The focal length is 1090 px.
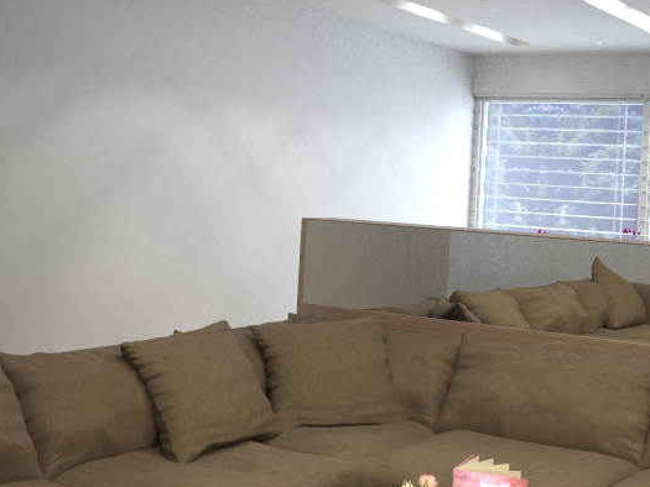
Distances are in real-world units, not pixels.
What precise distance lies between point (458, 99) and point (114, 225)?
4745 millimetres

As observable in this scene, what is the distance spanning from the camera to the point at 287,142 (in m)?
8.41

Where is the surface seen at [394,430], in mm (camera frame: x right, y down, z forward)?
(217, 576, 3435)

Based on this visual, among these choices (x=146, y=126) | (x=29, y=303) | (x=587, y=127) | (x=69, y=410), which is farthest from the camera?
(x=587, y=127)

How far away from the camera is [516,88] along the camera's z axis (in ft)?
35.0

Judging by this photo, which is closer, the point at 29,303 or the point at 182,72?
the point at 29,303

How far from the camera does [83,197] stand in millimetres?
6749

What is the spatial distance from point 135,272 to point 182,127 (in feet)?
3.36

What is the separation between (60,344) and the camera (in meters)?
6.71

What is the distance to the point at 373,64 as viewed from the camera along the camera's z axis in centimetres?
934

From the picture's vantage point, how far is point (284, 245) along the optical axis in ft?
27.8

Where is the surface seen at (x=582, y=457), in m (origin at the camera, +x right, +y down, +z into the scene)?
(0.74, 0.61, 3.15)

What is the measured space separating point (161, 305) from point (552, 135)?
486 cm

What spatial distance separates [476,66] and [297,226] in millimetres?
3319

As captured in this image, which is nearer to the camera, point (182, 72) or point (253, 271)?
point (182, 72)

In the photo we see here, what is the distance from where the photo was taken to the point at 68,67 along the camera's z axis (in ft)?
21.5

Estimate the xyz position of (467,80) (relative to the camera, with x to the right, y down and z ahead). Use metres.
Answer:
(1.43, -1.63, 10.83)

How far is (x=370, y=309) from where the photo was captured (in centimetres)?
406

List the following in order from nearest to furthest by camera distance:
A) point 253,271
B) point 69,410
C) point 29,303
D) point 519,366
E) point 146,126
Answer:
point 69,410 < point 519,366 < point 29,303 < point 146,126 < point 253,271

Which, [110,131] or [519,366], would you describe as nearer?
[519,366]

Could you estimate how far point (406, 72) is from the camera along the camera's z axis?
9.83 m

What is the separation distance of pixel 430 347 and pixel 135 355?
1026mm

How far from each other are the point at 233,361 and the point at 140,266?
13.3ft
